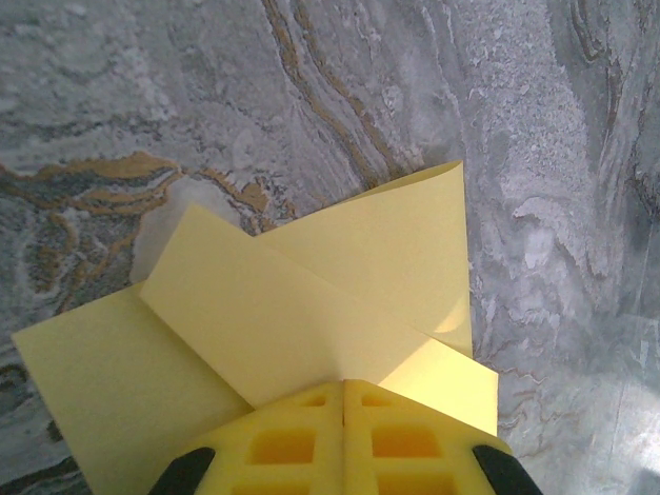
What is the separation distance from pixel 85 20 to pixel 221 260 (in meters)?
0.04

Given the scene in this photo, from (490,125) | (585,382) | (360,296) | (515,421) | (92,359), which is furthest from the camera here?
(585,382)

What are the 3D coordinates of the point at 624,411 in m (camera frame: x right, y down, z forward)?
(0.214, 0.119, 0.295)

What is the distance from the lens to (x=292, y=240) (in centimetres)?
8.0

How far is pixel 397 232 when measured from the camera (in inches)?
3.83

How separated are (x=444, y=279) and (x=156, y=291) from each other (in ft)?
0.25

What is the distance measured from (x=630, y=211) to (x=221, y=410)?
24.6cm

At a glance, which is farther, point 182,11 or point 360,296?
point 360,296

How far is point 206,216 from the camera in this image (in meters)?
0.07

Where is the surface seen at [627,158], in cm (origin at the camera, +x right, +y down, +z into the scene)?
(15.5, -4.6, 21.1)

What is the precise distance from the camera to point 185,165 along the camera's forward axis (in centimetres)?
6.5

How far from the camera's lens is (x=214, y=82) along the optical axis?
0.07 m

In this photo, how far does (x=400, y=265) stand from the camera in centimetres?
10.0

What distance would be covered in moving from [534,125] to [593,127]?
0.06m

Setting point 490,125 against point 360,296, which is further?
point 490,125

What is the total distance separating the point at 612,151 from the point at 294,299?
18.9 cm

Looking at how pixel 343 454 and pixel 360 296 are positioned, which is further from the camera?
pixel 360 296

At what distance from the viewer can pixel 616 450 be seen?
296mm

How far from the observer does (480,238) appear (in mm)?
126

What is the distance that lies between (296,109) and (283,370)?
0.05 m

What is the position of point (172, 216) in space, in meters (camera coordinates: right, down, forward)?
(-0.025, -0.005, 0.064)

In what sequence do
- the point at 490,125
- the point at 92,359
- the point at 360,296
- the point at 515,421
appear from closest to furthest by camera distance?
the point at 92,359
the point at 360,296
the point at 490,125
the point at 515,421

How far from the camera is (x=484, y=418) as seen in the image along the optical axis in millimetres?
143
